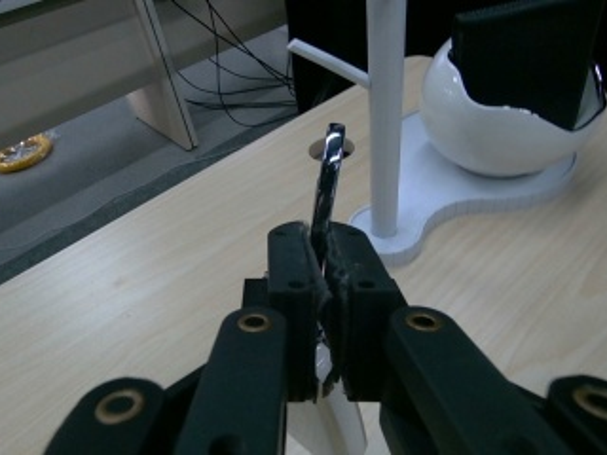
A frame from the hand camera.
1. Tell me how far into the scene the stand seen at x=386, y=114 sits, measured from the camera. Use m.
0.253m
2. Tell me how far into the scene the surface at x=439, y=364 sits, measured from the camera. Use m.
0.062m
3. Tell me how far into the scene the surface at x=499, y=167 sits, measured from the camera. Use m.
0.328m
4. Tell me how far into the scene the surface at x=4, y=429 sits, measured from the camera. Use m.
0.248m
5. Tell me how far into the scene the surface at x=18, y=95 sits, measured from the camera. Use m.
1.158m
